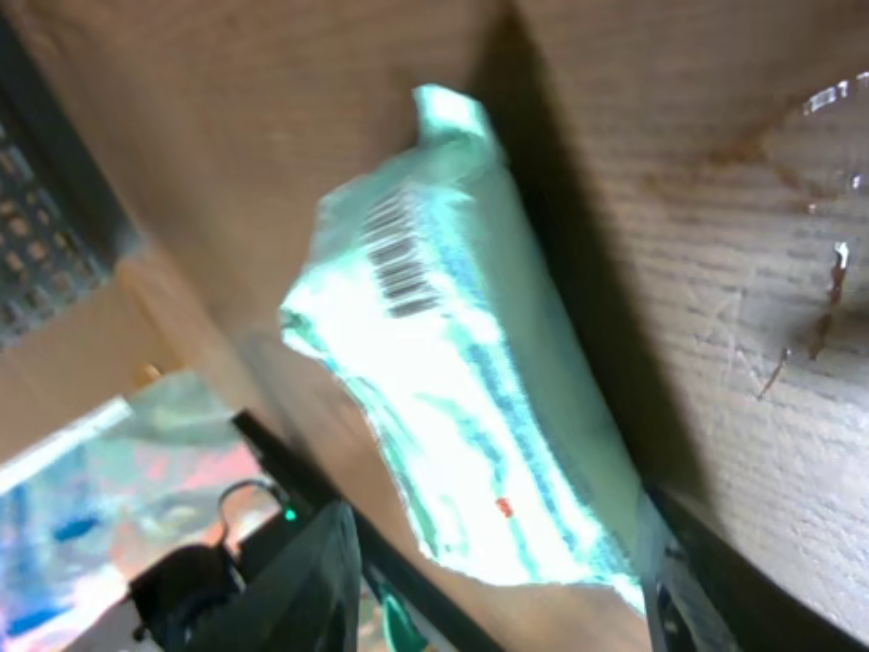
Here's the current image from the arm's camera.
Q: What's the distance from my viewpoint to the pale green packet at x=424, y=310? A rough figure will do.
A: roughly 110 mm
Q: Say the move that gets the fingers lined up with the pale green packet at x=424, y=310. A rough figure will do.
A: left: 10 mm and up: 28 mm
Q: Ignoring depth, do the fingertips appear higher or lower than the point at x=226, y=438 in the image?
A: lower
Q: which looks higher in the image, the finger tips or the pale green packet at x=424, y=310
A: the pale green packet at x=424, y=310
